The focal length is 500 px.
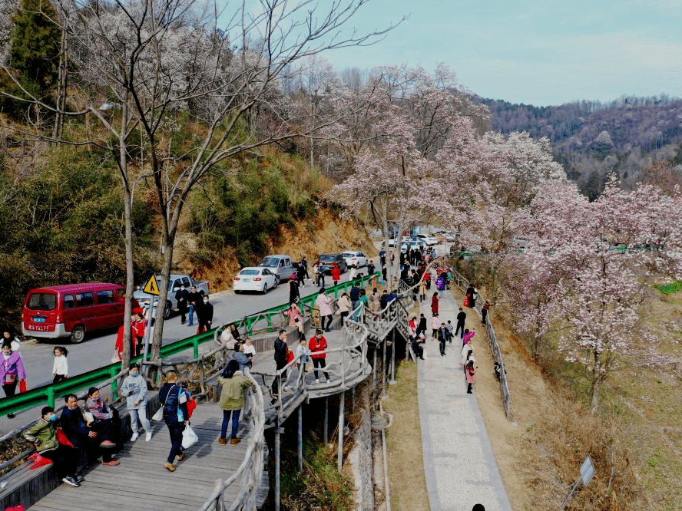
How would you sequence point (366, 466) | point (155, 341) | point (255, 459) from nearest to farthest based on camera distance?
point (255, 459) < point (155, 341) < point (366, 466)

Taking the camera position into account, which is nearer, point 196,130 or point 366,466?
point 366,466

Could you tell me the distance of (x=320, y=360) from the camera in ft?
47.0

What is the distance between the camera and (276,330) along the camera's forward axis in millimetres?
18829

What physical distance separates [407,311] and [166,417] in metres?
20.8

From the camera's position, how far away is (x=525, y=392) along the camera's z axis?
75.7 feet

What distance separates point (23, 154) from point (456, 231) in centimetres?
2863

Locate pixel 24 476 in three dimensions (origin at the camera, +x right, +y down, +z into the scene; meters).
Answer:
(-4.86, 3.40, 7.64)

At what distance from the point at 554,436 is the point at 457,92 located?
26.8 meters

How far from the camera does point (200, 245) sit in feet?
107

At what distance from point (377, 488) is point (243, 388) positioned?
7.89 metres

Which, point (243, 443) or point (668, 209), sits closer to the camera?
point (243, 443)

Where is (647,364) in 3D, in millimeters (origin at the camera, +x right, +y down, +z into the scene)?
(14742, 5221, 24108)

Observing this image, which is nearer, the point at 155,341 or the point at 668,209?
the point at 155,341

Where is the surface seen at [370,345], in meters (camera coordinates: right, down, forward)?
(1.15, 3.50, 19.38)

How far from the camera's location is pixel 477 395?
2100cm

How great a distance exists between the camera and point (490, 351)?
26.3 m

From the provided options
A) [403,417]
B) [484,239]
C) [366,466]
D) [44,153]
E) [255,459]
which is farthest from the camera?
[484,239]

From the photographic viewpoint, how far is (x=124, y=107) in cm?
1271

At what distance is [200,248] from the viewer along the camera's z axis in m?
32.3

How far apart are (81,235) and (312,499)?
57.9ft

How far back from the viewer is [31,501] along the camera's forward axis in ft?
25.0

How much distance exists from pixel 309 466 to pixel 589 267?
661 inches
